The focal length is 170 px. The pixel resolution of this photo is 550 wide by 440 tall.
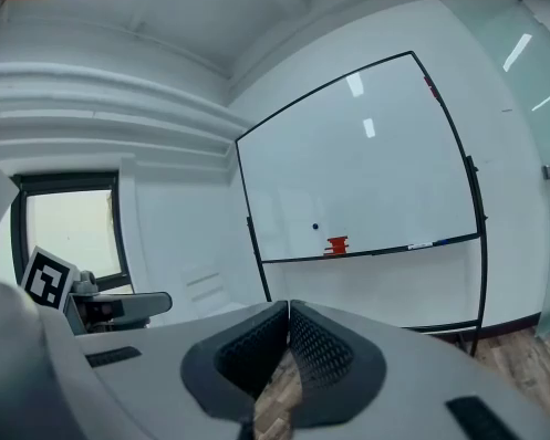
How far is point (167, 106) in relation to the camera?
102.4cm

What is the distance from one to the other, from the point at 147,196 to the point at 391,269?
183.5 cm

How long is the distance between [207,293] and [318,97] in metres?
1.675

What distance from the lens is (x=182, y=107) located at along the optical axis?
1.108m

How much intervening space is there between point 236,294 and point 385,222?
1.475 meters

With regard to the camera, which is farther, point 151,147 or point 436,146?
point 151,147

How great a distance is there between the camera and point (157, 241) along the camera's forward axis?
1.175 metres

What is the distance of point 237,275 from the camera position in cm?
164.4

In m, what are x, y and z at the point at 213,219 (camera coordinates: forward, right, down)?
(1.578, -0.597, -0.004)

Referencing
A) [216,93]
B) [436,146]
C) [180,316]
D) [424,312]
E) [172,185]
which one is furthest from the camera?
[216,93]

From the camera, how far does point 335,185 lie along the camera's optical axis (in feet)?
2.544

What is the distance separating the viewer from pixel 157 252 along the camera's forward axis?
1156 mm

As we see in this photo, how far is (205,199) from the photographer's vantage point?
1555 millimetres

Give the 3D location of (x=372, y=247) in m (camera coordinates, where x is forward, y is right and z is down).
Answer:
(0.695, 0.448, 0.128)

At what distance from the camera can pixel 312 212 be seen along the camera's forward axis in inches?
34.16

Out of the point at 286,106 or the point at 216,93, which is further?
the point at 216,93

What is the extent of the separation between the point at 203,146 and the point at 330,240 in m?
1.545

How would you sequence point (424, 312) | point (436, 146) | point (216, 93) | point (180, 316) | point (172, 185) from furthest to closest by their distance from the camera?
point (216, 93)
point (172, 185)
point (180, 316)
point (424, 312)
point (436, 146)

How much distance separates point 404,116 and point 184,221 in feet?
5.399

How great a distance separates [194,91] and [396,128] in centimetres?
199.6

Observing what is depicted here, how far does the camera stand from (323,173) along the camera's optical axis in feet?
2.652

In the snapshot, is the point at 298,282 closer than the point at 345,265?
No

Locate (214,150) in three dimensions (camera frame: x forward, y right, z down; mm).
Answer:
(1703, -667, -745)
